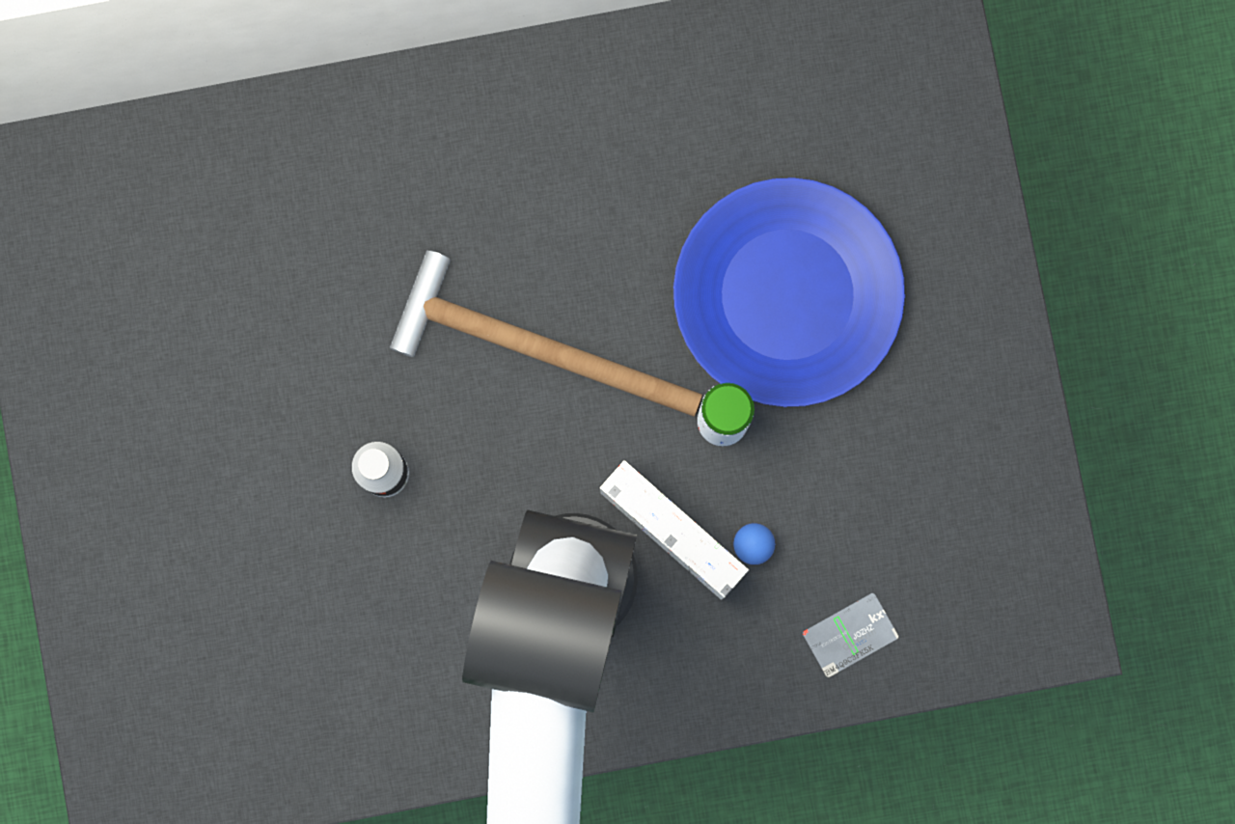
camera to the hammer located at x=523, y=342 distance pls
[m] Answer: 2.62 metres
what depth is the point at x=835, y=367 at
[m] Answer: 2.63 metres
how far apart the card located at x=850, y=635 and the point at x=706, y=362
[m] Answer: 0.32 metres
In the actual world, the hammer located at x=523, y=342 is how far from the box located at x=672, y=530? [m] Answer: 0.26 metres
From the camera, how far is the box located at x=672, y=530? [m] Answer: 2.54 metres
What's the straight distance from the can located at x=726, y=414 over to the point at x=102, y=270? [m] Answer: 0.69 metres
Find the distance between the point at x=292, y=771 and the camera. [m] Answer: 2.60 metres
